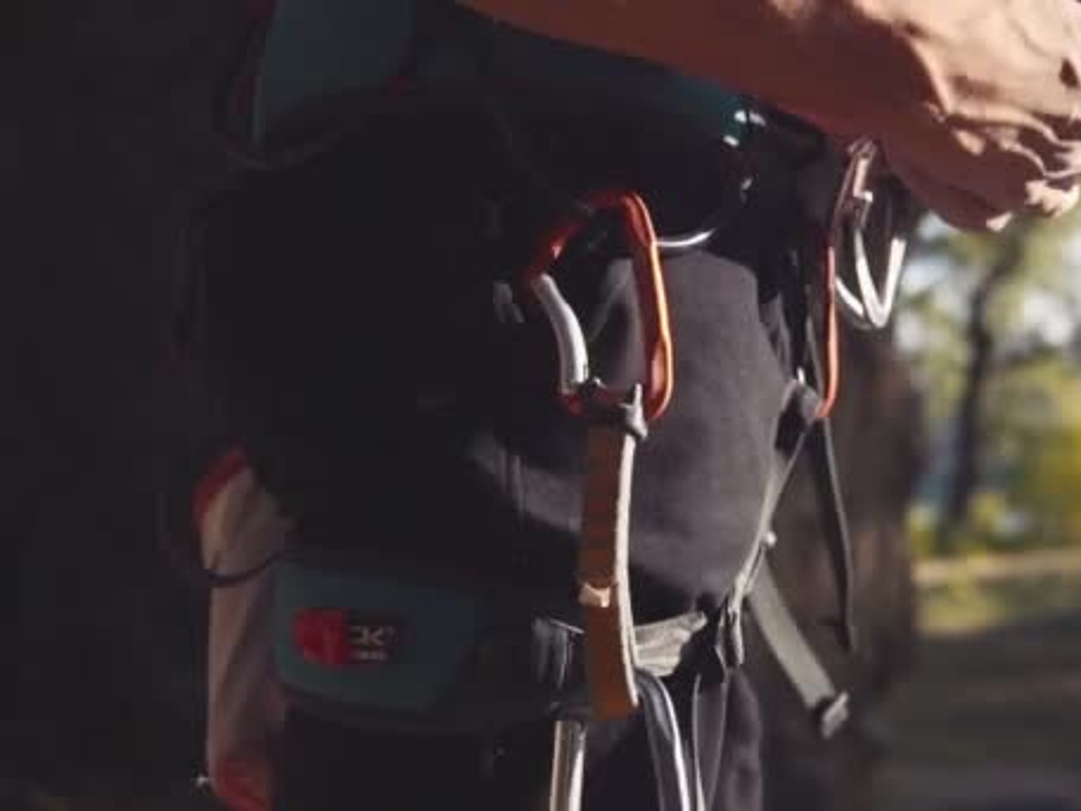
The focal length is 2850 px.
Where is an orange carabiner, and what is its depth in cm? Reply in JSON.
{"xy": [643, 290], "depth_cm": 119.1}
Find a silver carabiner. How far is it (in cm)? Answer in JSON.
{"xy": [852, 238], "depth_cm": 136.7}
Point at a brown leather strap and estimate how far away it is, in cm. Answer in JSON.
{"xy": [608, 567], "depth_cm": 119.4}
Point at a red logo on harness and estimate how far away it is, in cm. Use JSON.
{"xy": [344, 639], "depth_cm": 123.0}
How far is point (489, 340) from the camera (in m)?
1.215
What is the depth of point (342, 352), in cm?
122.0
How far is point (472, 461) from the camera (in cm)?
120.2
